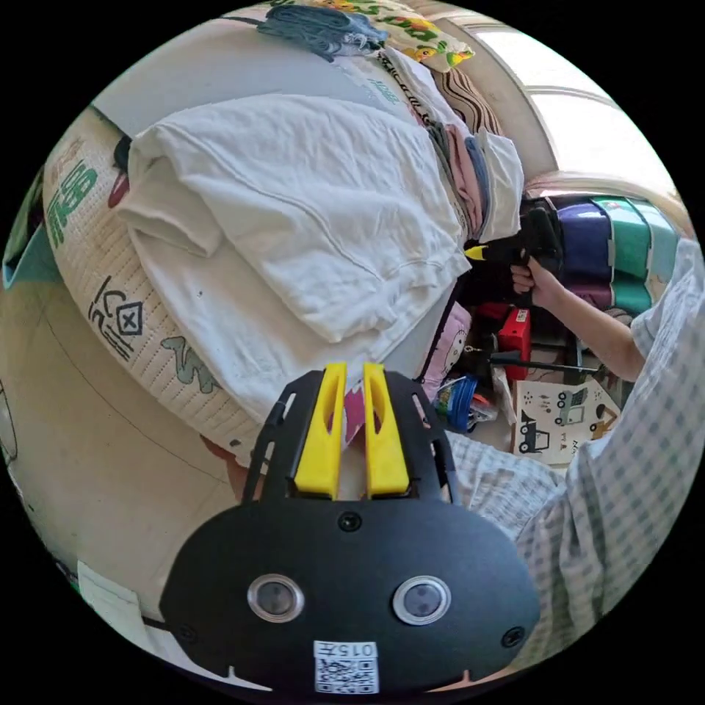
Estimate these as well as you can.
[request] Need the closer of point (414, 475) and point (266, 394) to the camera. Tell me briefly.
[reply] Point (414, 475).
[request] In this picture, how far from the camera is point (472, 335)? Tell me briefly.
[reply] Looks like 115.9 cm.
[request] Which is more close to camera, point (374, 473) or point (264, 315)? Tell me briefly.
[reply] The closer one is point (374, 473).
